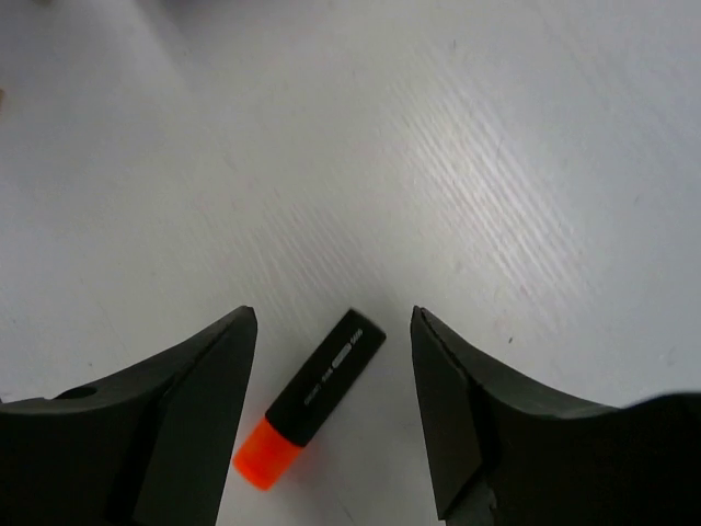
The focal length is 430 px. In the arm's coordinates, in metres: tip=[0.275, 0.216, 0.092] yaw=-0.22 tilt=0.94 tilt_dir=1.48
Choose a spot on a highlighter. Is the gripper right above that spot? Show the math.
Highlighter: at (318, 400)
Where the gripper would land: (364, 306)
Error right in the image ~ -0.021 m
Error up in the image ~ -0.047 m
Image right, in the arm's axes = (cos(yaw), sin(yaw)) = (cos(-0.22), sin(-0.22)) = (0.976, -0.218)
Image up, in the arm's axes = (-sin(yaw), cos(yaw)) = (0.218, 0.976)
Move = error right * image right + error up * image up = -0.021 * (0.976, -0.218) + (-0.047) * (0.218, 0.976) = (-0.031, -0.041) m
Target = tip + move = (0.275, 0.216) + (-0.031, -0.041) = (0.244, 0.175) m
Distance to move = sqrt((-0.031)**2 + (-0.041)**2) = 0.051 m
Lined up (within 0.02 m)? 0.051 >= 0.02, so no
